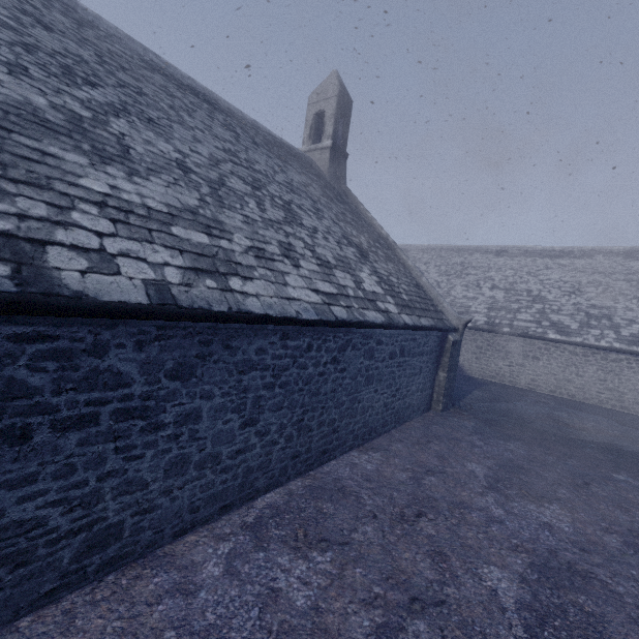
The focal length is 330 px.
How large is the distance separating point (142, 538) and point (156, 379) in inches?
71.6

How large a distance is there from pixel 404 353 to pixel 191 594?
6.75 metres

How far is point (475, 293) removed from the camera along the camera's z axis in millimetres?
21496

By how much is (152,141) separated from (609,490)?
1125cm

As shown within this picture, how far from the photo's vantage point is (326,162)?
45.3 ft

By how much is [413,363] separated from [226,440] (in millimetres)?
6262

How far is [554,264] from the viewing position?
21.5m

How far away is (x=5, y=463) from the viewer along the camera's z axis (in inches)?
107

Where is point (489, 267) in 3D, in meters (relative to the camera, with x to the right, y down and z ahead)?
(12.01, -3.72, 23.25)

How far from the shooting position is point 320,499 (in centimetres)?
531

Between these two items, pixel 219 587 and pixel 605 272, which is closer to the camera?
pixel 219 587

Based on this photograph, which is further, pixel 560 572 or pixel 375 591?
pixel 560 572

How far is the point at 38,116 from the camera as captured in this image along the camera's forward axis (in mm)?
3985

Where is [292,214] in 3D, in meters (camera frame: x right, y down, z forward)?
(-0.65, -2.48, 7.78)

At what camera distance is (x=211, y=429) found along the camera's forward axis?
14.0ft

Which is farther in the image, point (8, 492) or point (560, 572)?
point (560, 572)

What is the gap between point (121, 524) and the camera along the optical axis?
354 cm

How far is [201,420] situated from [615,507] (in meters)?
7.91

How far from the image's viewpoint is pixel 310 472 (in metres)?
6.13

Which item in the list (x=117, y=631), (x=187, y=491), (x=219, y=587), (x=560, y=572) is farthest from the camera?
(x=560, y=572)

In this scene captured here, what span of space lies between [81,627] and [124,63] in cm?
945

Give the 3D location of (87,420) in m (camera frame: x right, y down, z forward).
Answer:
(-2.19, 0.95, 3.14)

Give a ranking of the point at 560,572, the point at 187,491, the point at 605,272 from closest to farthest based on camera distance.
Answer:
the point at 187,491 → the point at 560,572 → the point at 605,272
